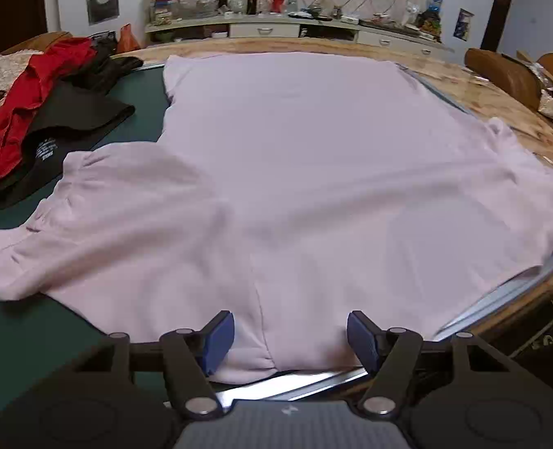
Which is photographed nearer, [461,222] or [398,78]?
[461,222]

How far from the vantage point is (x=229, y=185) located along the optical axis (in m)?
0.246

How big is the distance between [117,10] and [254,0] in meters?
0.925

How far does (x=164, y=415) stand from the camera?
5.1 centimetres

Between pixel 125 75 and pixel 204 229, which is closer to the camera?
pixel 204 229

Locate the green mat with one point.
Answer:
(34, 327)

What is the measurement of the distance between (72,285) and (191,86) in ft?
1.106

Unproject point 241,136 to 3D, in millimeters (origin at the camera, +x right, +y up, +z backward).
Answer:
(-37, 91, -305)

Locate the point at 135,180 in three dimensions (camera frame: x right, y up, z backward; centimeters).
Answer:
(-12.2, 3.9, -24.0)

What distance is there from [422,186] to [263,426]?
27.5cm

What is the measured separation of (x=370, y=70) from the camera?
53.1cm

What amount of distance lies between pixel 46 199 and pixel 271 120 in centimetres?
25.4

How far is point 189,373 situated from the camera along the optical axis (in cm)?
7.0

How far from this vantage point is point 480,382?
0.177 ft

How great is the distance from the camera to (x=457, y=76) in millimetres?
785

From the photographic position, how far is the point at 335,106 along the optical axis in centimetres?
38.2

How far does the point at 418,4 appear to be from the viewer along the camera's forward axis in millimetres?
1843
